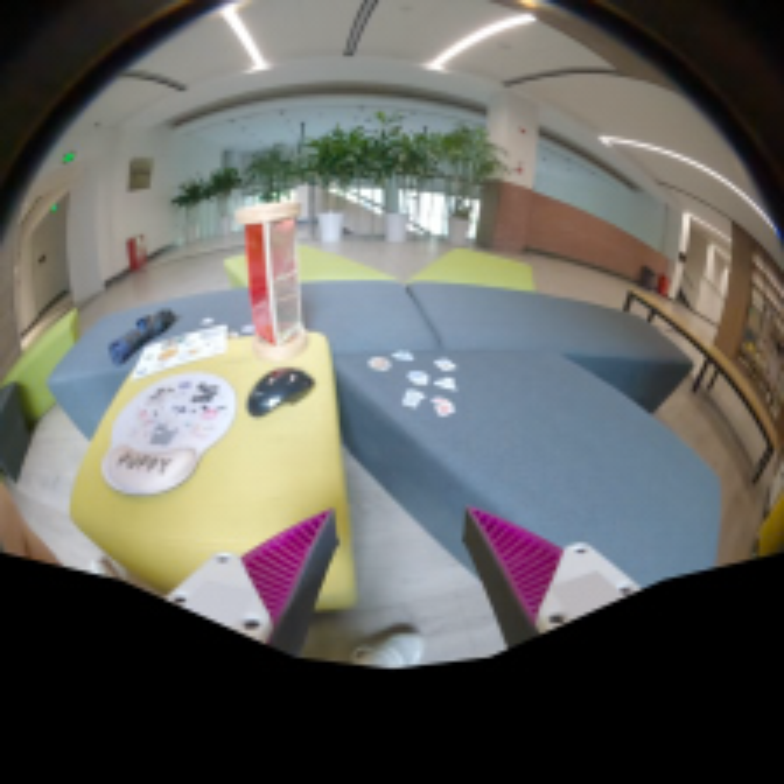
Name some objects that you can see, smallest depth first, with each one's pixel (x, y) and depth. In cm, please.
1. black computer mouse: [281, 386], 38.5 cm
2. blue upholstered bench: [547, 446], 40.2 cm
3. red hourglass display stand: [274, 281], 40.5 cm
4. small white card: [411, 397], 49.0 cm
5. blue upholstered bench: [617, 348], 75.5 cm
6. green ottoman: [316, 264], 111.2 cm
7. green ottoman: [474, 267], 124.7 cm
8. green potted plant: [337, 159], 286.1 cm
9. green potted plant: [467, 155], 314.8 cm
10. green potted plant: [190, 194], 414.8 cm
11. green potted plant: [222, 183], 427.3 cm

